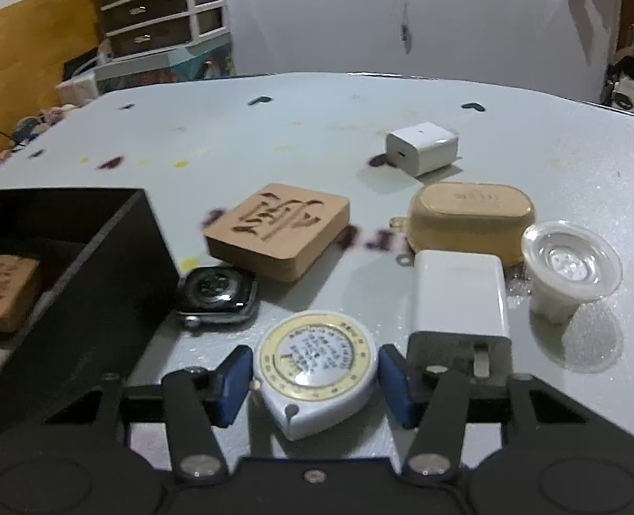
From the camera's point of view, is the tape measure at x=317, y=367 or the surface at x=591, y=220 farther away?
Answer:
The surface at x=591, y=220.
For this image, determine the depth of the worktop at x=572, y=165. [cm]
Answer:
28.6 centimeters.
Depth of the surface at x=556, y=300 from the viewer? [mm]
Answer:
164 millimeters.
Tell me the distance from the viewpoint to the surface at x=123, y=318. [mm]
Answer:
169 millimeters.
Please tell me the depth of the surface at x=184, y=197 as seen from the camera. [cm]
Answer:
30.1 centimeters.
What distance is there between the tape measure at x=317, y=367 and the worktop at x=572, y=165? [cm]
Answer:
30.1 centimeters.
